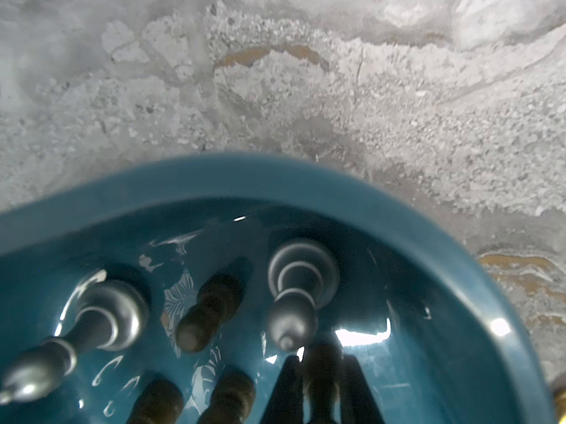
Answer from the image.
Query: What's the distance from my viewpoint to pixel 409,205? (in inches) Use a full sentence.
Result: The camera sees pixel 409,205 at a depth of 3.8 in.
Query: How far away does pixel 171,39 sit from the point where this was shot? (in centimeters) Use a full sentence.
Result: The distance between the lens and pixel 171,39 is 10.3 cm.
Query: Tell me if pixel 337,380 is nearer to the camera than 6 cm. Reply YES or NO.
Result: NO
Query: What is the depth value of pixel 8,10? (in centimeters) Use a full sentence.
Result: Measured from the camera, pixel 8,10 is 11.2 cm away.
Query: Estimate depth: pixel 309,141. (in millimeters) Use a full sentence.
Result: The z-distance from the camera to pixel 309,141 is 100 mm.
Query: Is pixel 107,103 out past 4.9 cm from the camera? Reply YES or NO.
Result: YES
